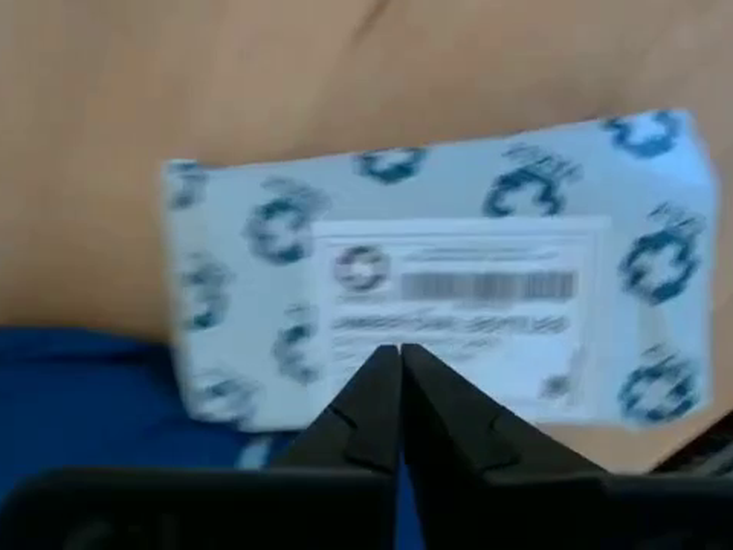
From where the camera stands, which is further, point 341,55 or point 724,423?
point 724,423

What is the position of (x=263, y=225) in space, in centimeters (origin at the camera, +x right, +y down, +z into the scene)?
(-4.3, -2.1, 20.6)

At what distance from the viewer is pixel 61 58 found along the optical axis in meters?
0.200

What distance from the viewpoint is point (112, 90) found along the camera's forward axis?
0.205 meters

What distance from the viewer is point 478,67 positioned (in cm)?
19.5

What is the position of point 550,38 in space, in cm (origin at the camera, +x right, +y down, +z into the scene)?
(6.9, -8.8, 18.9)

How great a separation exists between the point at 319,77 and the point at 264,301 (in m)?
0.096

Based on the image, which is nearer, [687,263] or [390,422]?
[390,422]

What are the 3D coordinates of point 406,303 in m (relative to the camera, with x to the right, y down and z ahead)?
(0.016, 0.012, 0.204)

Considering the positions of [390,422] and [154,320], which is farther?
[154,320]

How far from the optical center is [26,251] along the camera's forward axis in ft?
0.793

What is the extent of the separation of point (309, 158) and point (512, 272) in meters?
0.097

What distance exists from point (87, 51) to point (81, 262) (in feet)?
0.332

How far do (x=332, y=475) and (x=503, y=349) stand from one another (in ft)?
0.591

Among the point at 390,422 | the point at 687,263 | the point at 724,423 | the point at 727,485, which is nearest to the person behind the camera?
the point at 727,485

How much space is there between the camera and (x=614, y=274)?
0.192 meters

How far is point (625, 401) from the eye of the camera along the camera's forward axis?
0.206 m

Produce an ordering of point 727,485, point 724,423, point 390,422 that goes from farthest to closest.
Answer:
point 724,423
point 390,422
point 727,485

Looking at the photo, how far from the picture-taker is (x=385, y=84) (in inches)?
7.87

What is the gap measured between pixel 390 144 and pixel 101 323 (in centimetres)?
17.9

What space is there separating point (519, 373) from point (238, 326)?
12.1 cm

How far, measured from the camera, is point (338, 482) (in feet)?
0.112

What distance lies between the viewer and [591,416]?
20.9 cm
